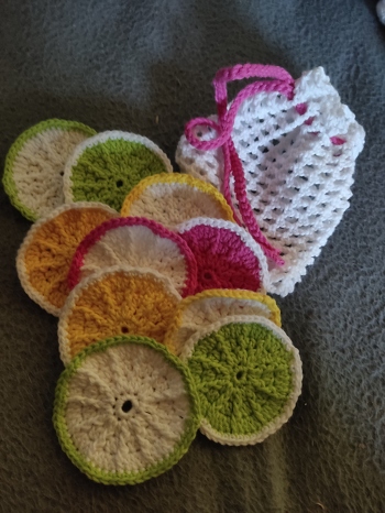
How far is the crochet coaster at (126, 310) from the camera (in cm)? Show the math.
Opposite edges: (58, 325), (180, 297)
True size ≈ 9.2 cm
Size in the image = √((180 − 58)² + (325 − 297)²) = 125 px
Focal length ≈ 370 px
Distance = focal length × true size ÷ size in the image = 370 × 9.2 ÷ 125 = 27.2 cm
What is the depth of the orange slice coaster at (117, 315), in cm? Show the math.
Opposite edges: (58, 327), (180, 298)
True size ≈ 9.2 cm
Size in the image = √((180 − 58)² + (327 − 298)²) = 125 px
Distance = focal length × true size ÷ size in the image = 370 × 9.2 ÷ 125 = 27.2 cm
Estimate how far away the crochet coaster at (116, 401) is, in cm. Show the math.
Opposite edges: (125, 336), (125, 485)
True size ≈ 10.3 cm
Size in the image = 485 − 336 = 149 px
Distance = focal length × true size ÷ size in the image = 370 × 10.3 ÷ 149 = 25.6 cm
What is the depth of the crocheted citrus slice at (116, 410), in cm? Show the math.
Opposite edges: (125, 336), (125, 485)
True size ≈ 10.3 cm
Size in the image = 485 − 336 = 149 px
Distance = focal length × true size ÷ size in the image = 370 × 10.3 ÷ 149 = 25.6 cm
